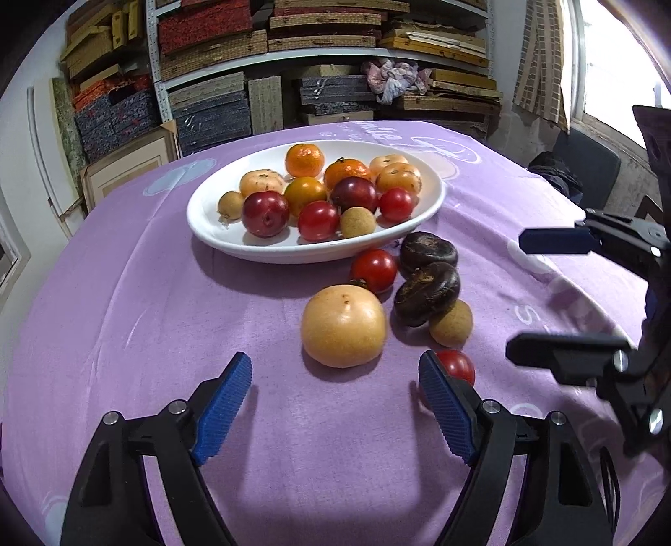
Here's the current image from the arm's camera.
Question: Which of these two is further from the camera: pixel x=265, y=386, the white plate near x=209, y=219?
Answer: white plate near x=209, y=219

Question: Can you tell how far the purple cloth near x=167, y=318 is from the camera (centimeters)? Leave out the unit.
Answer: 16.7

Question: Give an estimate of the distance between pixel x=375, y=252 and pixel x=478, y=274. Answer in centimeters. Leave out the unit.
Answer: 9.2

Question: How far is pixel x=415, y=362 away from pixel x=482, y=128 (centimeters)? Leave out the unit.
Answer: 172.5

